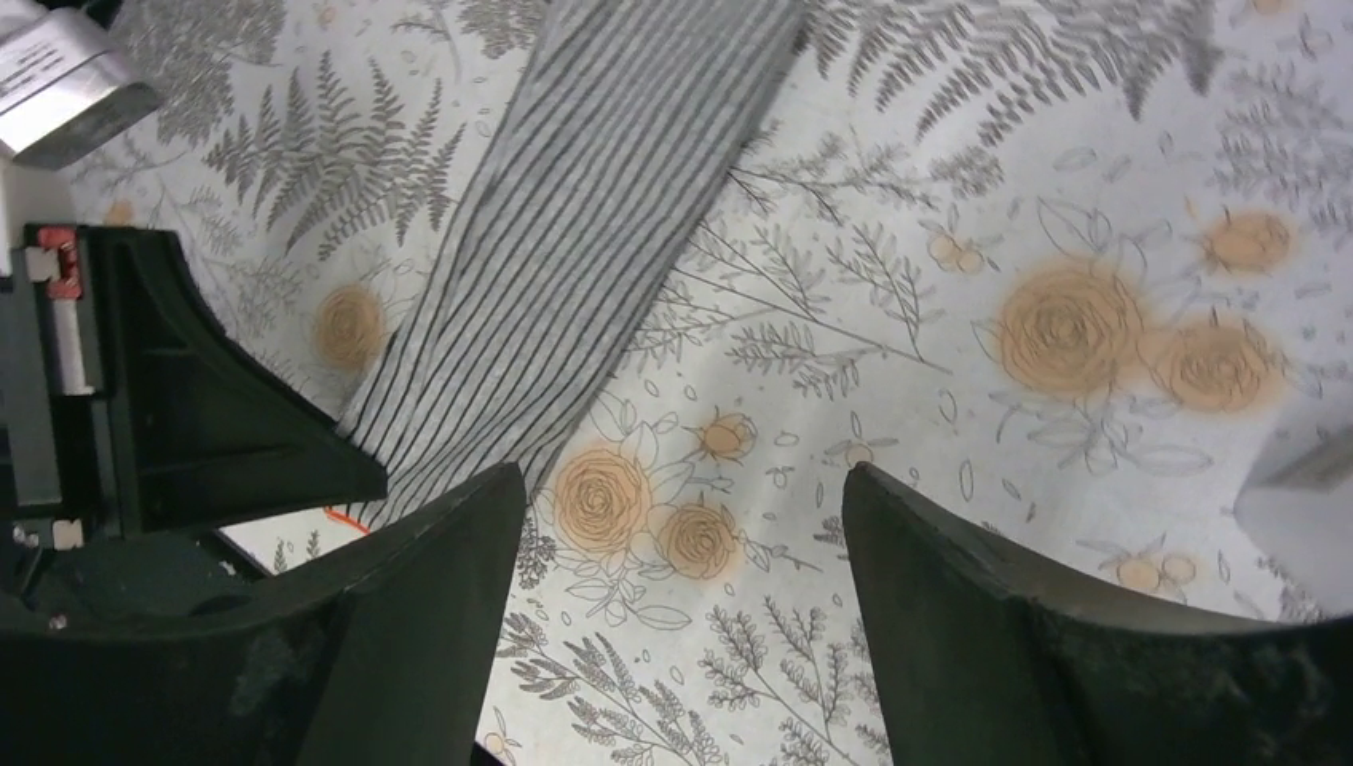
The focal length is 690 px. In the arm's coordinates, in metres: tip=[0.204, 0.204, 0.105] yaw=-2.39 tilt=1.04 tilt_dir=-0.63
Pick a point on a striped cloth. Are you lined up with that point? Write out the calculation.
Striped cloth: pixel (650, 78)
Spot straight below the gripper: (772, 478)
Gap right in the picture ≈ -0.044 m
Gap up in the picture ≈ 0.158 m
Picture right, in the arm's axes = (cos(yaw), sin(yaw)) = (cos(-2.39), sin(-2.39)) = (-0.731, -0.683)
Picture up, in the arm's axes = (-sin(yaw), cos(yaw)) = (0.683, -0.731)
Move = gap right × picture right + gap up × picture up = -0.044 × (-0.731, -0.683) + 0.158 × (0.683, -0.731) = (0.140, -0.085) m
New position = tip + move = (0.204, 0.204) + (0.140, -0.085) = (0.344, 0.119) m
Length of the move = √(0.140² + (-0.085)²) = 0.164 m
Lined up (within 0.02 m)? 0.164 ≥ 0.02, so no
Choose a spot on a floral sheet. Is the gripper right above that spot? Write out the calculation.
Floral sheet: pixel (1002, 299)
Spot straight below the gripper: (772, 478)
Gap right in the picture ≈ 0.079 m
Gap up in the picture ≈ 0.058 m
Picture right, in the arm's axes = (cos(yaw), sin(yaw)) = (cos(-2.39), sin(-2.39)) = (-0.731, -0.683)
Picture up, in the arm's axes = (-sin(yaw), cos(yaw)) = (0.683, -0.731)
Move = gap right × picture right + gap up × picture up = 0.079 × (-0.731, -0.683) + 0.058 × (0.683, -0.731) = (-0.018, -0.096) m
New position = tip + move = (0.204, 0.204) + (-0.018, -0.096) = (0.186, 0.108) m
Length of the move = √((-0.018)² + (-0.096)²) = 0.098 m
Lined up (within 0.02 m)? 0.098 ≥ 0.02, so no
